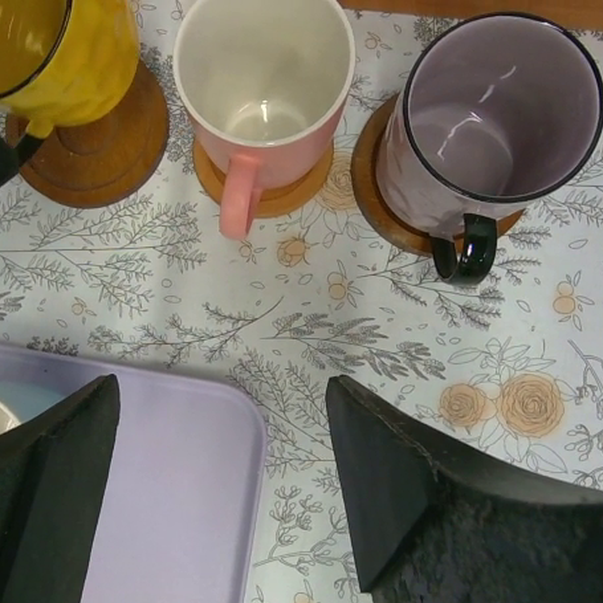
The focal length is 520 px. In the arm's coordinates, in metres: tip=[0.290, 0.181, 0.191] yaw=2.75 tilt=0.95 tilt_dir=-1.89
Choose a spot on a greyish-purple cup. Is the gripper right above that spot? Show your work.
Greyish-purple cup: at (498, 118)
Where the gripper would land: (255, 374)
Offset right in the picture ≈ 0.144 m
Offset up in the picture ≈ 0.149 m
Picture right, in the arm's axes = (cos(yaw), sin(yaw)) = (cos(2.75), sin(2.75)) = (-0.924, 0.382)
Picture up, in the arm's axes = (-sin(yaw), cos(yaw)) = (-0.382, -0.924)
Move = offset right × picture right + offset up × picture up = 0.144 × (-0.924, 0.382) + 0.149 × (-0.382, -0.924) = (-0.190, -0.083) m
New position = tip + move = (0.290, 0.181) + (-0.190, -0.083) = (0.100, 0.098) m
Length of the move = √((-0.190)² + (-0.083)²) = 0.207 m
Lined up (within 0.02 m)? 0.207 ≥ 0.02, so no
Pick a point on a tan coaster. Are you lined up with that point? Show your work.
Tan coaster: at (92, 164)
Where the gripper would land: (255, 374)
Offset right in the picture ≈ -0.105 m
Offset up in the picture ≈ 0.137 m
Picture right, in the arm's axes = (cos(yaw), sin(yaw)) = (cos(2.75), sin(2.75)) = (-0.924, 0.382)
Picture up, in the arm's axes = (-sin(yaw), cos(yaw)) = (-0.382, -0.924)
Move = offset right × picture right + offset up × picture up = -0.105 × (-0.924, 0.382) + 0.137 × (-0.382, -0.924) = (0.045, -0.167) m
New position = tip + move = (0.290, 0.181) + (0.045, -0.167) = (0.335, 0.014) m
Length of the move = √(0.045² + (-0.167)²) = 0.173 m
Lined up (within 0.02 m)? 0.173 ≥ 0.02, so no
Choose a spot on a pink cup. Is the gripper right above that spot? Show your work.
Pink cup: at (263, 66)
Where the gripper would land: (255, 374)
Offset right in the picture ≈ 0.008 m
Offset up in the picture ≈ 0.177 m
Picture right, in the arm's axes = (cos(yaw), sin(yaw)) = (cos(2.75), sin(2.75)) = (-0.924, 0.382)
Picture up, in the arm's axes = (-sin(yaw), cos(yaw)) = (-0.382, -0.924)
Move = offset right × picture right + offset up × picture up = 0.008 × (-0.924, 0.382) + 0.177 × (-0.382, -0.924) = (-0.075, -0.160) m
New position = tip + move = (0.290, 0.181) + (-0.075, -0.160) = (0.215, 0.021) m
Length of the move = √((-0.075)² + (-0.160)²) = 0.177 m
Lined up (within 0.02 m)? 0.177 ≥ 0.02, so no
